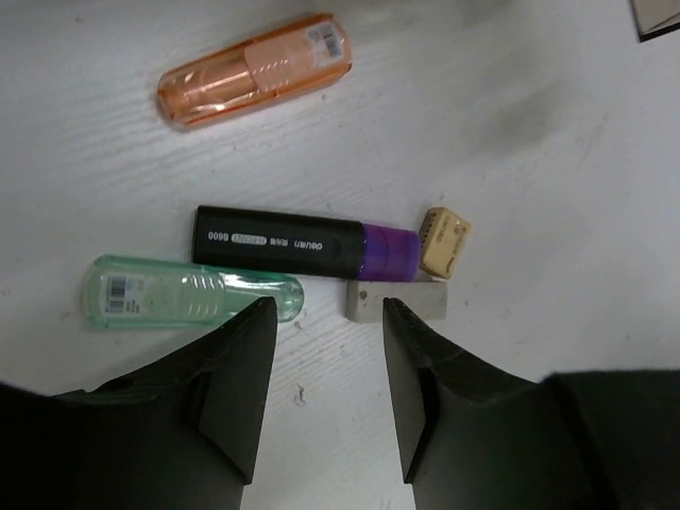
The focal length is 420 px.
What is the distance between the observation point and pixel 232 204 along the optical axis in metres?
0.179

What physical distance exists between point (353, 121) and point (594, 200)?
0.193 m

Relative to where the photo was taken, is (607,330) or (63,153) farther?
(607,330)

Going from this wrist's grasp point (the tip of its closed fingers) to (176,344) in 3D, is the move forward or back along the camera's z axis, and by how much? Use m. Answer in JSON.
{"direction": "forward", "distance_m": 0.025}

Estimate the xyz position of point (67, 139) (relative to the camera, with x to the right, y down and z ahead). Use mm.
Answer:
(-101, -45, 151)

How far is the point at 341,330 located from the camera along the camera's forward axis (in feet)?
0.682

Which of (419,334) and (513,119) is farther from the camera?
(513,119)

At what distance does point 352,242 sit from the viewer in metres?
0.188

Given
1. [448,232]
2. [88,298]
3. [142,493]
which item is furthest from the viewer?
[448,232]

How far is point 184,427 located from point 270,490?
15.5 cm

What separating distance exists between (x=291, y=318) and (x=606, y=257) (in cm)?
24.2

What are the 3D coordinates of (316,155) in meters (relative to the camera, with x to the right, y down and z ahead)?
(-0.013, -0.049, 0.195)

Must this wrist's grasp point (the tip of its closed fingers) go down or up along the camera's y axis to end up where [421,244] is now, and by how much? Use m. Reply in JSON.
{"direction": "up", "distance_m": 0.025}

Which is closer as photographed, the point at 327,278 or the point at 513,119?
the point at 327,278

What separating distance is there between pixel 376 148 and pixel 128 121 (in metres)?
0.111

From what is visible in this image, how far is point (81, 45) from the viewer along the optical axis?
15.1cm

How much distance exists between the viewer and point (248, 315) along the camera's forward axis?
0.124m

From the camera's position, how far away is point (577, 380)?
0.111 ft

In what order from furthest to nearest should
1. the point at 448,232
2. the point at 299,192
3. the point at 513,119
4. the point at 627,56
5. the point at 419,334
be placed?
the point at 627,56 → the point at 513,119 → the point at 448,232 → the point at 299,192 → the point at 419,334

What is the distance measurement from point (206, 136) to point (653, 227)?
0.337m

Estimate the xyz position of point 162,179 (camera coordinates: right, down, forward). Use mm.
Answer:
(-73, -33, 166)

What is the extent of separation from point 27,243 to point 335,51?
14.3 cm

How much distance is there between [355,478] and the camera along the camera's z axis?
219 millimetres

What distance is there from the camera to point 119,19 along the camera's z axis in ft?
0.510

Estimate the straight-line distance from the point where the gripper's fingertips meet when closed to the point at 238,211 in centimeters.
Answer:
5.6

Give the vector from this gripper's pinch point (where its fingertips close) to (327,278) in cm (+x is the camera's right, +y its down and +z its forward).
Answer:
(-0.2, -0.7, 5.3)

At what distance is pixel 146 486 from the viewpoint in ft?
0.198
